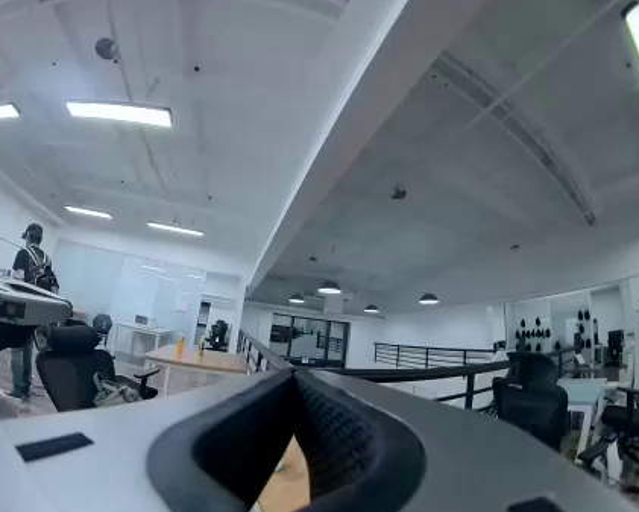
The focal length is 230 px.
1. What's the length of the vector from the surface at [316, 195] to the surface at [120, 96]?
3.00 m.
2. Using depth, how far is the surface at [151, 117] from the surface at [278, 125]?
1.53 m.
3. Estimate depth: the surface at [316, 195].
1.59 m.
4. Please compare the surface at [487, 151] and the surface at [131, 256] and say which is nearer to the camera.
The surface at [487, 151].
